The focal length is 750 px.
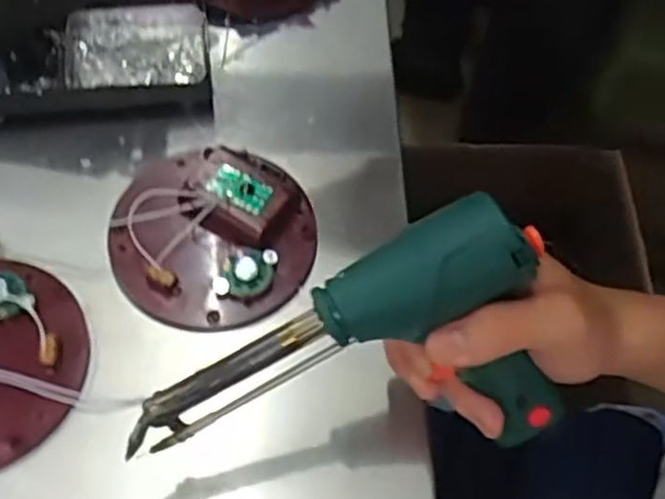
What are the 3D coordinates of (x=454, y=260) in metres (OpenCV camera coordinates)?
(0.049, 0.004, 0.299)

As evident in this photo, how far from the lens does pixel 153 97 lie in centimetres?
49.7

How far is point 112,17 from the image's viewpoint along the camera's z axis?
531 millimetres

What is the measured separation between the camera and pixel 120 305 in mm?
434

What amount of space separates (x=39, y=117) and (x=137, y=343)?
187mm

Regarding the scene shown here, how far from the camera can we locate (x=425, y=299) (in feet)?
1.000

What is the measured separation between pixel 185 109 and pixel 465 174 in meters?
0.491

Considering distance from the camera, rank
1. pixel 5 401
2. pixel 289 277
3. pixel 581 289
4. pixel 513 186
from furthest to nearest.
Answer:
1. pixel 513 186
2. pixel 289 277
3. pixel 5 401
4. pixel 581 289

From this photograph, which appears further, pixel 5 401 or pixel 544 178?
pixel 544 178

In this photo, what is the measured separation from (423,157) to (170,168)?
1.617 ft

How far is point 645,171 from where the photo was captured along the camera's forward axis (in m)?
1.464

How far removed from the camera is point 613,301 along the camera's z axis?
356mm

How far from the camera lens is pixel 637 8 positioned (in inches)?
40.09

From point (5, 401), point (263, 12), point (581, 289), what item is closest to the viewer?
point (581, 289)

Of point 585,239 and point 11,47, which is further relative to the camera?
point 585,239

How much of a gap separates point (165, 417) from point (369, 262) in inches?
4.22

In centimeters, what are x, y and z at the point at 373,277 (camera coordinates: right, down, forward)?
(1.7, 1.1, 30.7)

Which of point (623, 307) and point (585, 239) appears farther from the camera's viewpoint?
point (585, 239)

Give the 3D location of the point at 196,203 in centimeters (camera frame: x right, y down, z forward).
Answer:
(-8.1, -2.8, 44.4)

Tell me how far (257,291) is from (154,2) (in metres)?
0.239

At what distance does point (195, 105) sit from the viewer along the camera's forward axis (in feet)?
1.677

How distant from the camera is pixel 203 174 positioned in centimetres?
45.7
